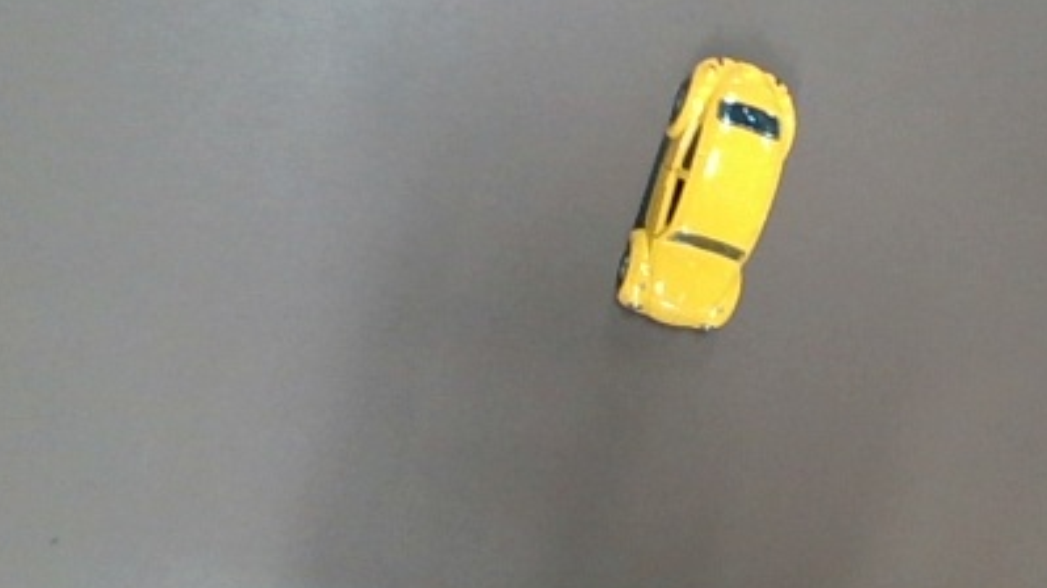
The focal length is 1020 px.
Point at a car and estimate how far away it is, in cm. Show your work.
Position in the image: (707, 192)
Opposite edges: (666, 325), (755, 64)
Span in the image = sqrt((755 - 666)^2 + (325 - 64)^2) = 276 px
True span ≈ 10.8 cm
Distance from the camera = focal length * true span / span in the image = 1020 * 10.8 / 276 = 39.9 cm
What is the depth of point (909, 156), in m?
0.428
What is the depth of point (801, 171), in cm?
42.2
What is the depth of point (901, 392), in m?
0.455
